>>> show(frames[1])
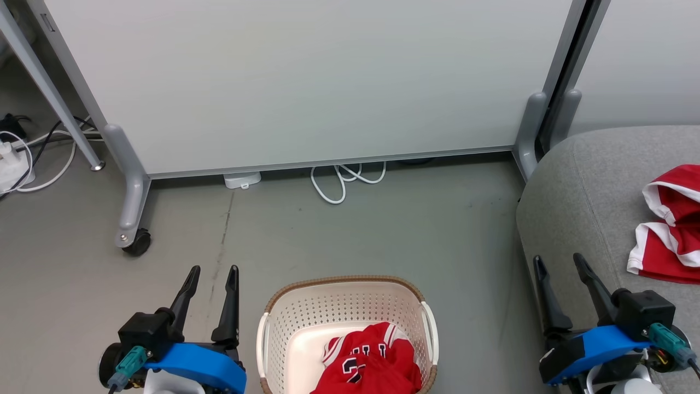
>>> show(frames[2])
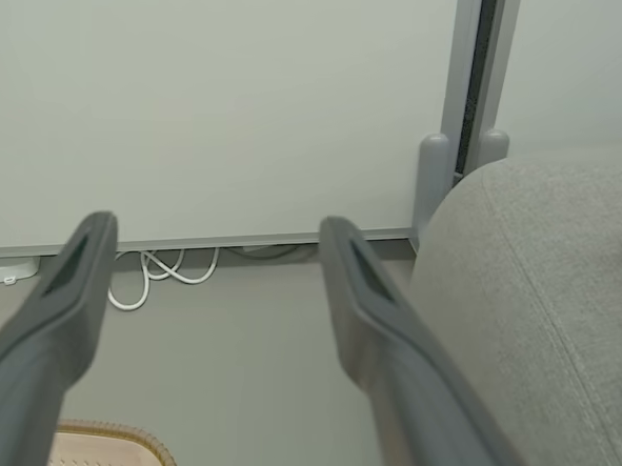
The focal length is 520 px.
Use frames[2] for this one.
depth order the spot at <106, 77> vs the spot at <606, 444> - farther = The spot at <106, 77>
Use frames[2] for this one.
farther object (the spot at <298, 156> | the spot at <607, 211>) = The spot at <298, 156>
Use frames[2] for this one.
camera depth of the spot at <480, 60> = 71cm
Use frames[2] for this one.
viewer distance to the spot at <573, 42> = 70cm
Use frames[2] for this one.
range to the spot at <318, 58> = 67cm
